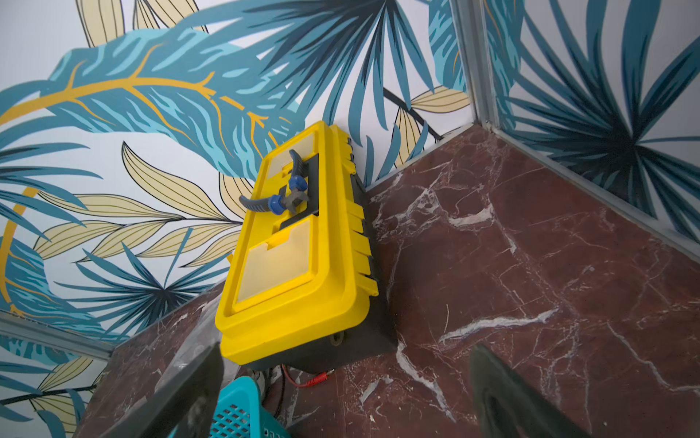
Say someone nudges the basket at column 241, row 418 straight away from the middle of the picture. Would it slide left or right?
left

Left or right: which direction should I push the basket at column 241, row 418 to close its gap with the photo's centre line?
right

